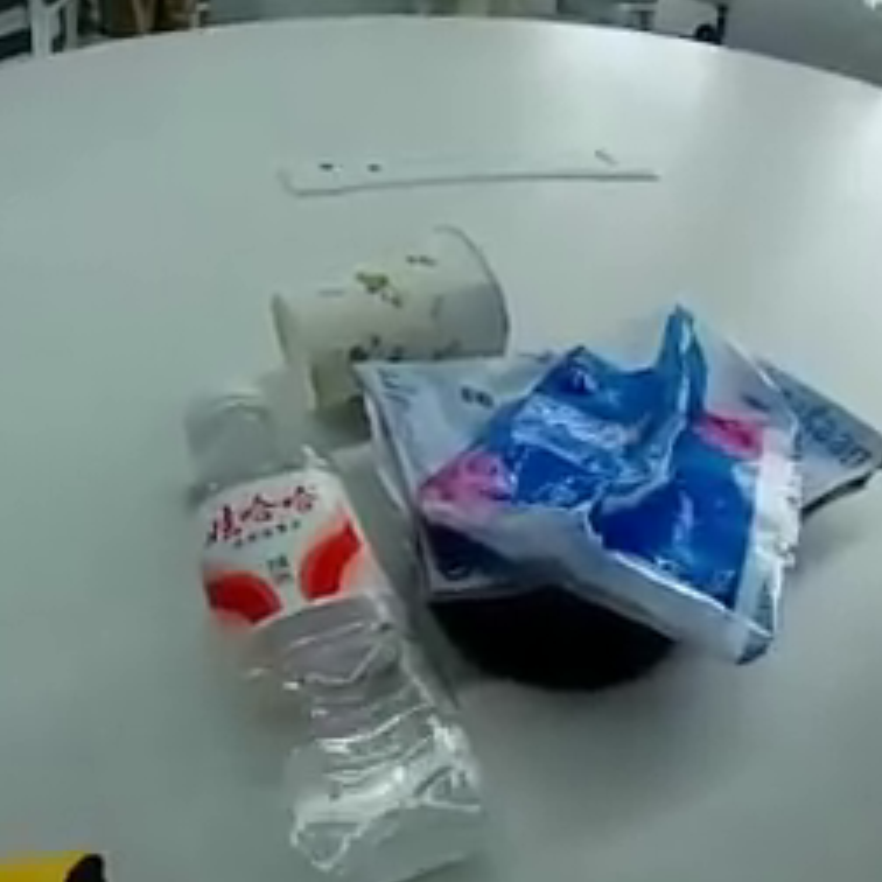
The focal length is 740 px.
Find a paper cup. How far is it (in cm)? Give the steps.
Pixel: (425, 306)
Edge pixels: (292, 365), (495, 279)
Size in pixels = √((495 − 292)² + (365 − 279)²) = 220 px
True size ≈ 8.6 cm
Depth = focal length × true size ÷ size in pixels = 740 × 8.6 ÷ 220 = 28.9 cm
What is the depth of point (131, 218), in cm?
39.7
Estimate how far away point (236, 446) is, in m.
0.232
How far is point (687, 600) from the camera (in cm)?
18.9
